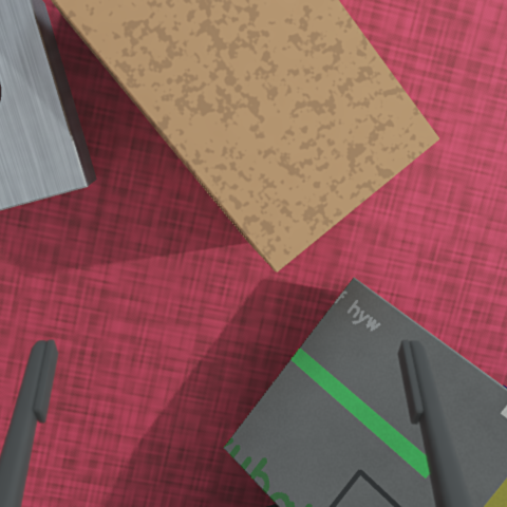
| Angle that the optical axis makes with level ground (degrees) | 78 |
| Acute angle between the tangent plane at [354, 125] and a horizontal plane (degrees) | 0 |
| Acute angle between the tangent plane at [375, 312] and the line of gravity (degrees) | 45 |
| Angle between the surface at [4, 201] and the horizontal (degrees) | 1 |
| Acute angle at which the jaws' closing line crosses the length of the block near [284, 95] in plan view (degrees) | 51 |
